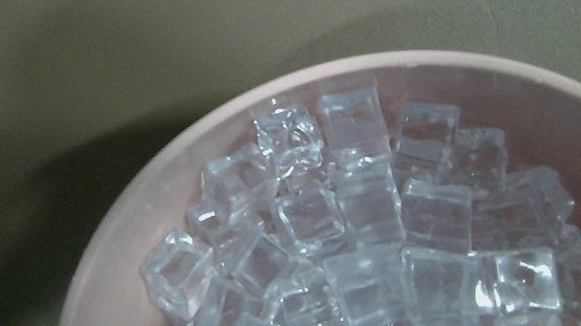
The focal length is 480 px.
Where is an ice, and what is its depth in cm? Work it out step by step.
Location: (434, 210)
Edges: (402, 215), (470, 215)
Span in pixels = 470 - 402 = 68 px
Physical span: about 2.4 cm
Depth = focal length * physical span / span in pixels = 480 * 2.4 / 68 = 16.9 cm
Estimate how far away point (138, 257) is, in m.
0.18
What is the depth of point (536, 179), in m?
0.18
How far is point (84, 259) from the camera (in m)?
0.13
